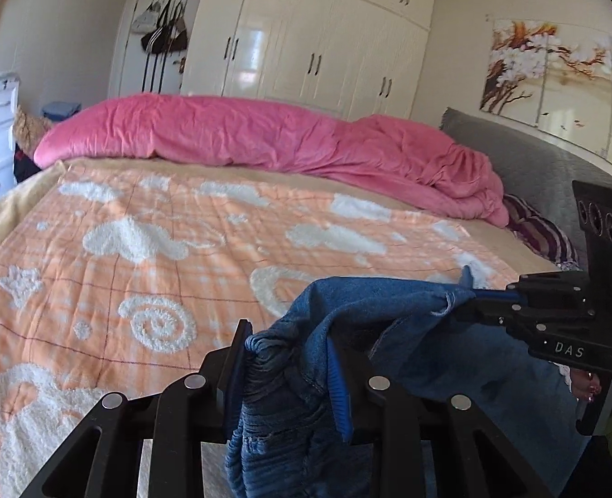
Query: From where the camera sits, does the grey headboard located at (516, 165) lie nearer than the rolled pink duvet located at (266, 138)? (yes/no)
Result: No
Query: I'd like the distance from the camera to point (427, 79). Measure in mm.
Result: Its depth is about 2374 millimetres.
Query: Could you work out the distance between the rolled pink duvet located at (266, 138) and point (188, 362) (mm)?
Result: Around 670 millimetres, point to point.
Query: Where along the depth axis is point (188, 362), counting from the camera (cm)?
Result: It's roughly 19.2 centimetres from the lens.
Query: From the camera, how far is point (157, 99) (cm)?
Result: It's about 62.4 centimetres away.
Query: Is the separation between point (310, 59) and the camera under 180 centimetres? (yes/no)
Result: No
